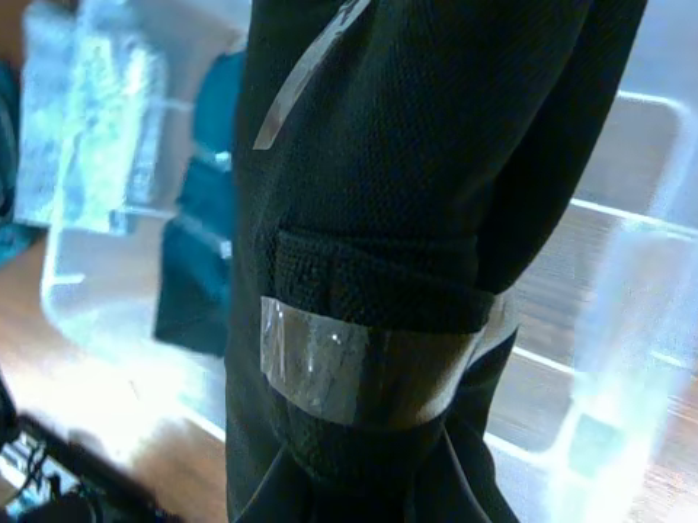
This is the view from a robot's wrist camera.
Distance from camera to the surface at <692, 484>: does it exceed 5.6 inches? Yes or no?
yes
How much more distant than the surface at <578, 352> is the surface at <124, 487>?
8.6 inches
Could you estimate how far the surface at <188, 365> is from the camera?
18.6 inches
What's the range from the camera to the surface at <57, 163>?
19.9 inches
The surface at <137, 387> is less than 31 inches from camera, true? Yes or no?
yes
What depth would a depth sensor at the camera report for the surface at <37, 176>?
20.2 inches
